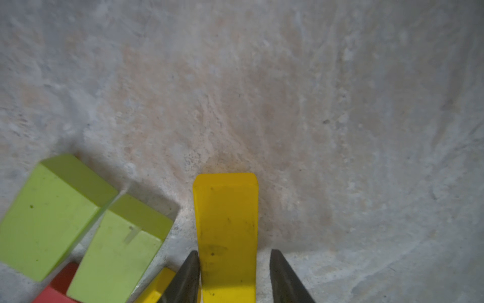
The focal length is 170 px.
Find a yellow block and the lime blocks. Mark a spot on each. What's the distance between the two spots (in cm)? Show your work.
Yellow block: pixel (226, 222), depth ≈ 7.8 cm
Lime blocks: pixel (52, 217), depth ≈ 7.8 cm
Gap across the image ≈ 8.1 cm
Depth gap = 7.8 − 7.8 = 0.0 cm
Straight-line distance = √(gap across the image² + depth gap²) = √(8.1² + 0.0²) = 8.1 cm
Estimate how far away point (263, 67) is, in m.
0.08
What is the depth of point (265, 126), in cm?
8.4
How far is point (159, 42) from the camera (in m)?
0.07
